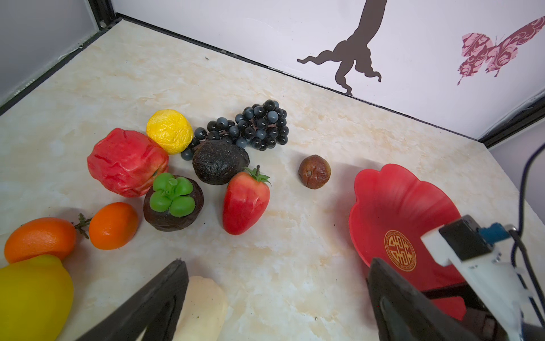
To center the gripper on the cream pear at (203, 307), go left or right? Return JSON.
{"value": "left"}
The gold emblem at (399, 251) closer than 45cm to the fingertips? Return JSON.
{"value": true}
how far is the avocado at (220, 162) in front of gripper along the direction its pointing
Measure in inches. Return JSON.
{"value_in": 6.0}
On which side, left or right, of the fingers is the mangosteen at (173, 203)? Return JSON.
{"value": "left"}
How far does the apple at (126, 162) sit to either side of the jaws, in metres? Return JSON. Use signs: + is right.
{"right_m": -0.152}
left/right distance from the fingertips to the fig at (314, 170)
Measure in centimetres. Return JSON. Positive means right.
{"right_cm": 6.2}
